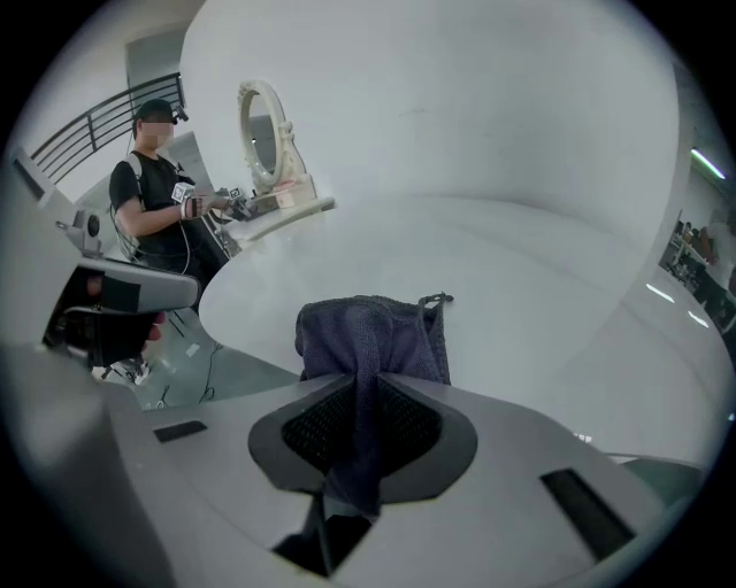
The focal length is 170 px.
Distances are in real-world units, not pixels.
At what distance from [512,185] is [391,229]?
39.5cm

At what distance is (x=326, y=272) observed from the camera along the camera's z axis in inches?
9.44

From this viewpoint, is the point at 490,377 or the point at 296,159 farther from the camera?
the point at 296,159

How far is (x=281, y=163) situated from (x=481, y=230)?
103.1 centimetres

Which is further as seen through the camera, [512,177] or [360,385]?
[512,177]

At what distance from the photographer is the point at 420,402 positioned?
0.226 ft

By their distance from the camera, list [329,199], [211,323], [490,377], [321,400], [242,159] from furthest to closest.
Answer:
[242,159], [329,199], [211,323], [490,377], [321,400]

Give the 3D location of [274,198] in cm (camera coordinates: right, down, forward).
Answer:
(-53.3, -52.6, 85.0)

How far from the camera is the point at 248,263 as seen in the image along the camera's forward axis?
33.8cm

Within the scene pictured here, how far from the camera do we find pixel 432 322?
119mm

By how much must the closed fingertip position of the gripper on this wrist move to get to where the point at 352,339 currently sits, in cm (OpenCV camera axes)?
(-0.3, -2.1, 0.5)

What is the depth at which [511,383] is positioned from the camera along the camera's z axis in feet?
0.30

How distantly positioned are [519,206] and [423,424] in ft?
1.78

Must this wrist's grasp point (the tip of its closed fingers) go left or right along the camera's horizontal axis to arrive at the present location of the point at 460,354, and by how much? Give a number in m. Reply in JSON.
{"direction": "right", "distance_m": 0.077}

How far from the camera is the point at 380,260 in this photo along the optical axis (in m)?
0.24

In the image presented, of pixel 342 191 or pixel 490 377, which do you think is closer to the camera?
pixel 490 377

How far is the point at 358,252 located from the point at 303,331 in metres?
0.17

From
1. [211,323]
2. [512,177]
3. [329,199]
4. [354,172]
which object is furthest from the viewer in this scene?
[329,199]

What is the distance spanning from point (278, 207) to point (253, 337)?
94.0 centimetres

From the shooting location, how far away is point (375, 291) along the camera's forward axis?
19.0 cm

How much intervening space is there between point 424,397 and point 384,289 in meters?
0.13

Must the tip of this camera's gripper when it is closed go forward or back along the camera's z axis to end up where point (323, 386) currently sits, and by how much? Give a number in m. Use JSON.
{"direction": "back", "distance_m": 0.022}

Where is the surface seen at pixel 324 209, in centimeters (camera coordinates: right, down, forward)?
(-21.3, -40.2, 80.2)

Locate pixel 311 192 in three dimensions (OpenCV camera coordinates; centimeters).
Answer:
(-29.7, -51.3, 81.3)

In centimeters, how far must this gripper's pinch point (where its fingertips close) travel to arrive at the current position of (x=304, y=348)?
4.4

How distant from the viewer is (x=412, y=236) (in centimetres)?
28.0

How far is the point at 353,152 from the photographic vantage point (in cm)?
57.7
